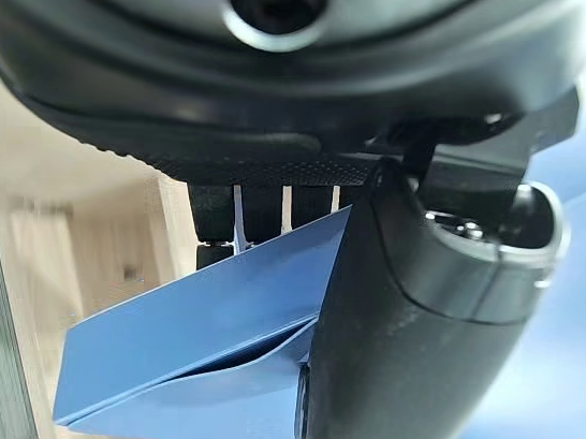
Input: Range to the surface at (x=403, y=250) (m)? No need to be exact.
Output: It's about 0.06 m away.
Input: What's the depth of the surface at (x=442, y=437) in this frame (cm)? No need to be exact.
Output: 8 cm.
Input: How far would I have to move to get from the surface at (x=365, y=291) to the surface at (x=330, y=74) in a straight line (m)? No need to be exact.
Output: I get 0.04 m.
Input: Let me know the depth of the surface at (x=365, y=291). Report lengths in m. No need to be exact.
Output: Its depth is about 0.07 m.
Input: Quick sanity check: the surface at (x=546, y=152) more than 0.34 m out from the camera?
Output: No.
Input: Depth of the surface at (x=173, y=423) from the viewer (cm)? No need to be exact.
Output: About 12 cm.
